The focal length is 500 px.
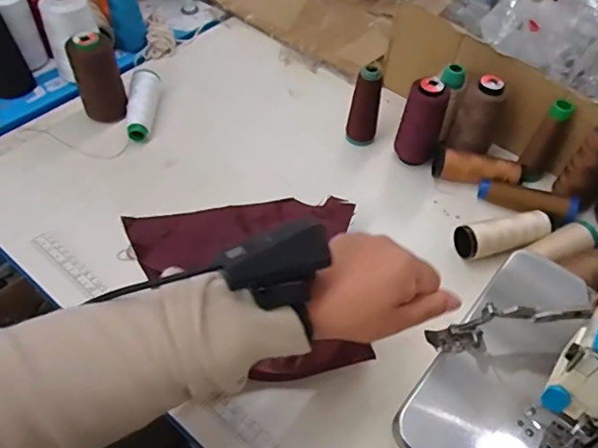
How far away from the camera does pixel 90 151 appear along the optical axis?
627 mm

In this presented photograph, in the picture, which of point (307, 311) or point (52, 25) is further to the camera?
point (52, 25)

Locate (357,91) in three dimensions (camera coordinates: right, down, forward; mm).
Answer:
(74, -168, 626)

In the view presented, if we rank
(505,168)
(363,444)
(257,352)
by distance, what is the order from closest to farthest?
(257,352), (363,444), (505,168)

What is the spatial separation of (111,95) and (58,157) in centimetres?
10.4

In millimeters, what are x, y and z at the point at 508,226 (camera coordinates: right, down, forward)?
(232, 2, 542)

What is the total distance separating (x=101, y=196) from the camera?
0.61 meters

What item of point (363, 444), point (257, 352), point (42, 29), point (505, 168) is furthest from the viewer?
point (42, 29)

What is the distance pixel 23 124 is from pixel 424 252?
527mm

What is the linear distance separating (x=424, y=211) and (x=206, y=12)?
0.53 metres

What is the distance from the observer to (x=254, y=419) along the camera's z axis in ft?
1.46

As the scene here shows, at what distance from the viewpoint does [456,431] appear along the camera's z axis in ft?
1.15

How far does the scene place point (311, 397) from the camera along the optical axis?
45.9 cm

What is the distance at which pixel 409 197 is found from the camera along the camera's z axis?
2.049 ft

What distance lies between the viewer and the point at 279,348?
0.33m

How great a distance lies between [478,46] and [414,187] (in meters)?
0.19

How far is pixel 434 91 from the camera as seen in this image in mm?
572

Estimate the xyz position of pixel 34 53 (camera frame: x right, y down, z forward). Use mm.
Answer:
(-359, -232, 688)

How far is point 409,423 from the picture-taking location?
0.36 m

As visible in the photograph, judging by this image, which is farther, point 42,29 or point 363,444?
point 42,29

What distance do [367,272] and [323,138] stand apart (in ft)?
1.24

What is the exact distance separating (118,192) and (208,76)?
0.23m

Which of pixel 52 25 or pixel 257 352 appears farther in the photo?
pixel 52 25
